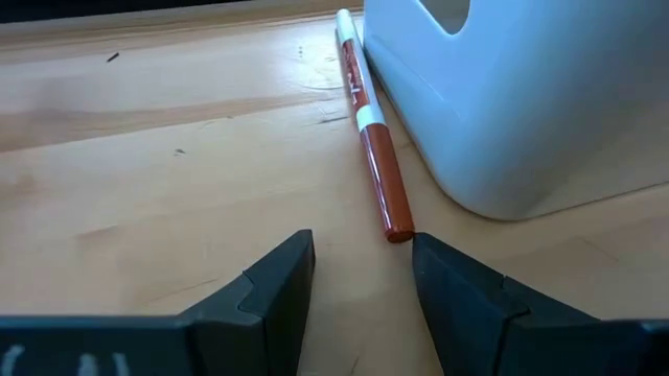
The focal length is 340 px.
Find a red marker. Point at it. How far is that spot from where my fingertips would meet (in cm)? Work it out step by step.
Where the fingertips would meet: at (368, 250), depth ≈ 11.0 cm
Red marker: at (372, 141), depth ≈ 12.5 cm
Ahead = object depth − fingertip depth = 12.5 − 11.0 = 1.5 cm
Right of the fingertips ≈ 0.3 cm
Down from the fingertips ≈ -3.8 cm
Total distance = √(ahead² + right² + down²) = √(1.5² + 0.3² + (-3.8)²) = 4.1 cm
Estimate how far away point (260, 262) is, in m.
0.08
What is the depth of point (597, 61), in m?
0.06
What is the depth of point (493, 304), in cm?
6.4
